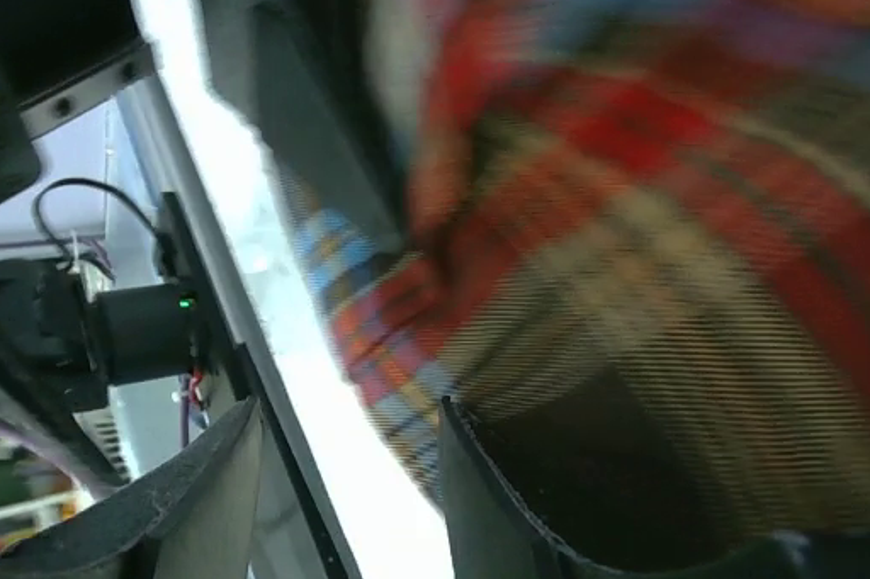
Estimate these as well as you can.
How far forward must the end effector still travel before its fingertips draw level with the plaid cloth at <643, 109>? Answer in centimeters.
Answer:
2.0 cm
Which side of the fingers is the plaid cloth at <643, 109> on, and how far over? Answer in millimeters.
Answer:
51 mm to the right
